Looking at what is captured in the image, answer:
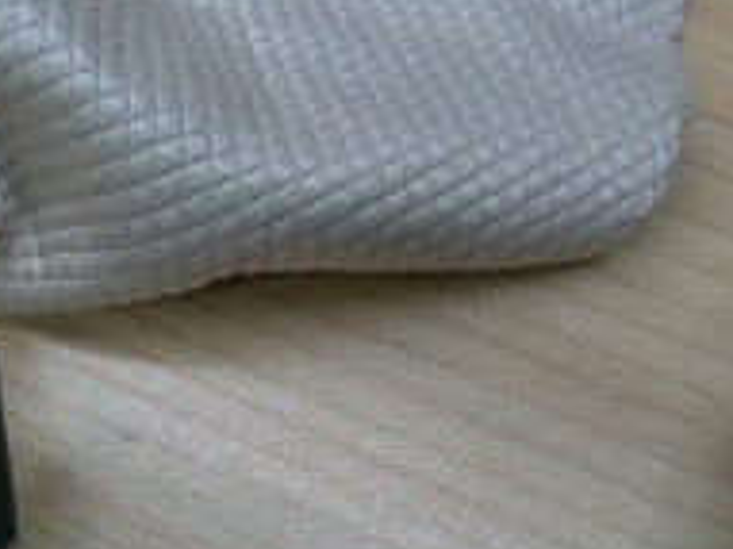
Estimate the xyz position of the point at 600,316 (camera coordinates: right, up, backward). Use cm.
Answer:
(3.1, -0.6, -11.1)

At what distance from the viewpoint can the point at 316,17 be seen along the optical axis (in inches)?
4.43

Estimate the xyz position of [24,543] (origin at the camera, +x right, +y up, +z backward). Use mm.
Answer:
(-40, -31, -93)

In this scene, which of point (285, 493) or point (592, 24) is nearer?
point (285, 493)

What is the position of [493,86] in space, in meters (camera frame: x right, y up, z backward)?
(0.016, 0.024, -0.110)

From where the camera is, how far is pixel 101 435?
3.93 inches

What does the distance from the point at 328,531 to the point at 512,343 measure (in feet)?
0.111

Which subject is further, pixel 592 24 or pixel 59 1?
pixel 592 24

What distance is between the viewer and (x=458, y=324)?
0.359ft

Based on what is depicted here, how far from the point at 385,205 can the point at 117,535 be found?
5.0cm

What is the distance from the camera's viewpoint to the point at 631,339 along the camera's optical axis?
0.110 metres

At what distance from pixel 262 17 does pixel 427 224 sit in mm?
36

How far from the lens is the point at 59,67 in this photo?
90 millimetres

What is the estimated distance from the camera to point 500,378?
10.6cm

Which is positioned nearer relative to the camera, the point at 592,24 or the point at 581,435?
the point at 581,435

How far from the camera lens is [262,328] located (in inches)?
4.25

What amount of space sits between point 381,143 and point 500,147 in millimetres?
15

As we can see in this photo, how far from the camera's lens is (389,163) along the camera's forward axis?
9.8 cm

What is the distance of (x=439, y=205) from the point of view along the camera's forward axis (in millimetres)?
100

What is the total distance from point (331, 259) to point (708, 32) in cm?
7.8

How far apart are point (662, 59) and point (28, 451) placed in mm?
102
